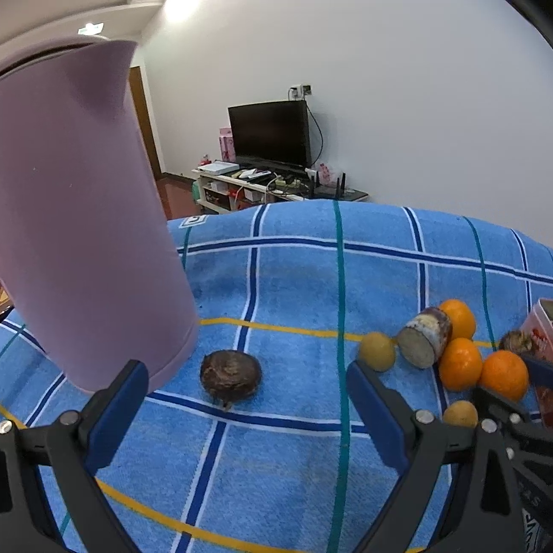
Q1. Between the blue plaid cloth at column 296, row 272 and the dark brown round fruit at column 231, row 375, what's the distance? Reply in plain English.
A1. Going straight from the blue plaid cloth to the dark brown round fruit covers 10.7 cm.

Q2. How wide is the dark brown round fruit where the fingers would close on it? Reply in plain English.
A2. Side to side, the width of the dark brown round fruit is about 4.0 cm.

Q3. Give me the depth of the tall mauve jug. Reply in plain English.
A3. From where the picture was taken, the tall mauve jug is about 10.1 cm away.

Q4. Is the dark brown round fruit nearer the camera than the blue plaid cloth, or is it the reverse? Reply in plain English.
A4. Comparing the dark brown round fruit and the blue plaid cloth, the smaller distance from the camera belongs to the dark brown round fruit.

